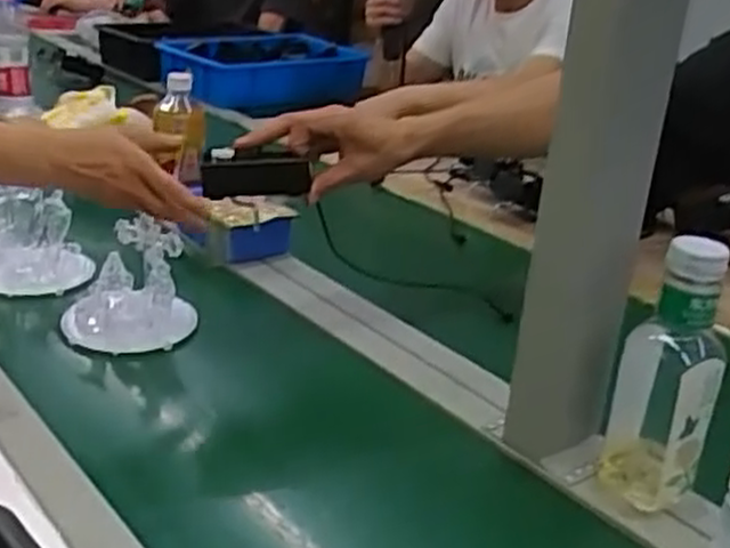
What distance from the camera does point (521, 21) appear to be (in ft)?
5.636

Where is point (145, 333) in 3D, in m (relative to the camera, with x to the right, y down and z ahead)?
(-0.214, 0.058, 0.859)

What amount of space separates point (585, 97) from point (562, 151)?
0.148 feet

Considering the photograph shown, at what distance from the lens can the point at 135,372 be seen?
2.762 feet

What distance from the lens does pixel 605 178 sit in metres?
0.659

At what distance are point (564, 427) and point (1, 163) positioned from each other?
53.2 cm

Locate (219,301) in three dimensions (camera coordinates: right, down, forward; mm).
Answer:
(-158, 30, 957)

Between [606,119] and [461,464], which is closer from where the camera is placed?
[606,119]

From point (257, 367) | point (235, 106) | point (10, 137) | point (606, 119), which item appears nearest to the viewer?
point (606, 119)

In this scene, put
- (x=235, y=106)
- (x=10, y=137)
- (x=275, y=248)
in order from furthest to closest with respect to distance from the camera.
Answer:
(x=235, y=106) → (x=275, y=248) → (x=10, y=137)

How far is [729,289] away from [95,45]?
1694 millimetres

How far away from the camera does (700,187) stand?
3.976 ft

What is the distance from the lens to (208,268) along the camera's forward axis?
102.1 cm

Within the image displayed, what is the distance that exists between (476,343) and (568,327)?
0.970 feet

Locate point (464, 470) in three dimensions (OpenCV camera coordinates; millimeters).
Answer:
(90, 178, 801)

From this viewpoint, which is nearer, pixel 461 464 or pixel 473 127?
pixel 461 464

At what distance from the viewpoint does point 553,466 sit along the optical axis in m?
0.715

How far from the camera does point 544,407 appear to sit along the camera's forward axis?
29.50 inches

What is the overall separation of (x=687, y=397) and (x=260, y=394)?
0.380m

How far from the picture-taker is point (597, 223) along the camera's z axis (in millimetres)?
680

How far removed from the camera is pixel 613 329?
720mm

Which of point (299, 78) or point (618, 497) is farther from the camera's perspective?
point (299, 78)

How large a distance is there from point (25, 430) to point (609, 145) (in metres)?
0.501
